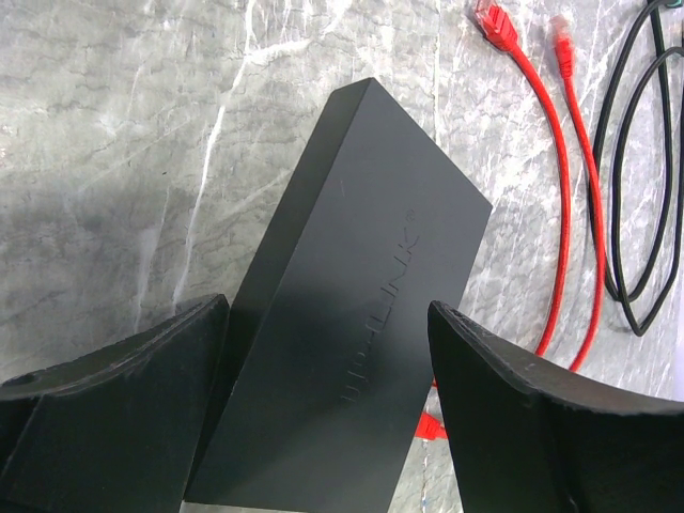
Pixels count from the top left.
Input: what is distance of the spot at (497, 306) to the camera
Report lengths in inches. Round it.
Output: 11 inches
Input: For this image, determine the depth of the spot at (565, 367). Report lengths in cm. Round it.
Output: 36 centimeters
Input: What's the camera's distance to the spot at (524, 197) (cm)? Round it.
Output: 29 centimeters
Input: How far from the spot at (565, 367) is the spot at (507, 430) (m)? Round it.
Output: 0.33 meters
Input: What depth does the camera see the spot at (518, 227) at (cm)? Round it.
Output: 29 centimeters
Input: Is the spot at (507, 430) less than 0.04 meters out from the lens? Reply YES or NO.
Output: NO
